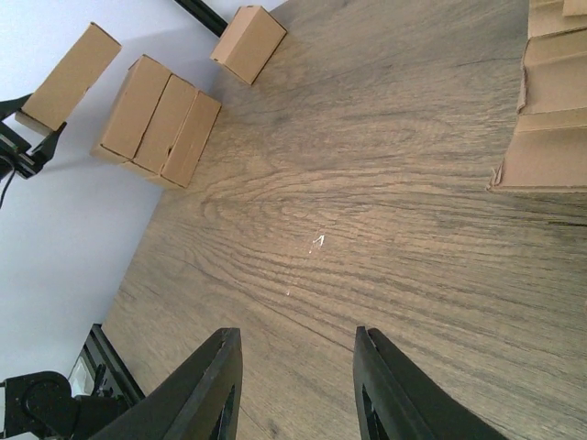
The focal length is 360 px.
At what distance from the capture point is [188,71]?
0.832 m

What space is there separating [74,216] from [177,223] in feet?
0.805

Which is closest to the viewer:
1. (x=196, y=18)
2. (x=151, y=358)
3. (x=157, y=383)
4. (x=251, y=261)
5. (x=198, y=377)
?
(x=198, y=377)

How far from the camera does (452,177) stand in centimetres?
27.9

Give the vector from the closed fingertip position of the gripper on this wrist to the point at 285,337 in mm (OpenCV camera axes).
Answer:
(-7, 78, 244)

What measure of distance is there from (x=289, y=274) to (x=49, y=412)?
1.100 ft

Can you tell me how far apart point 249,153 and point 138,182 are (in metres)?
0.362

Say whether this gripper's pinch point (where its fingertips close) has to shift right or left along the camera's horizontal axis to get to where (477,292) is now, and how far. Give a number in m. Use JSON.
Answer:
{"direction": "right", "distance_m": 0.120}

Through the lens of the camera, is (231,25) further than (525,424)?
Yes

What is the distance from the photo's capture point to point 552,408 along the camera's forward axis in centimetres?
18.5

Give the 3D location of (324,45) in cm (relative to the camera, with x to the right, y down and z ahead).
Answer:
(4.6, -24.8, 50.5)

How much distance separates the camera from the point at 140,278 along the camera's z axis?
0.656m

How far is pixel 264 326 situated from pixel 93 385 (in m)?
0.423

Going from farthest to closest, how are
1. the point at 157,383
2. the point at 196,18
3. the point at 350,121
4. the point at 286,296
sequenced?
the point at 196,18, the point at 157,383, the point at 350,121, the point at 286,296

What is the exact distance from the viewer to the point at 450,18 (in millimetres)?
348

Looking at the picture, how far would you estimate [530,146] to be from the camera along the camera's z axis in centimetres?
23.0

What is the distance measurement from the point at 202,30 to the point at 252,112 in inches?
15.93

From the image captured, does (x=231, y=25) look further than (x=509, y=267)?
Yes

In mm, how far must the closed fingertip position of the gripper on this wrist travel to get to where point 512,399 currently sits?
173

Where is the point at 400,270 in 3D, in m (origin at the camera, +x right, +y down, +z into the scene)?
(0.085, 0.040, 0.280)

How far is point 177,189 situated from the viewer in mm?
692

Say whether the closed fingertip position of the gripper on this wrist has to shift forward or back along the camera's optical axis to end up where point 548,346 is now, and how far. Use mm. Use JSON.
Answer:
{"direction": "forward", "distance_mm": 101}

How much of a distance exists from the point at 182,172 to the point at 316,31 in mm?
331

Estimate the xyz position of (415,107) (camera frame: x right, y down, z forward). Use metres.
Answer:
(0.116, -0.106, 0.335)

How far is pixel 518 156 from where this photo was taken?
22.8 cm

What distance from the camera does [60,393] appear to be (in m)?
0.437

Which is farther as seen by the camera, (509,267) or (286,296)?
(286,296)
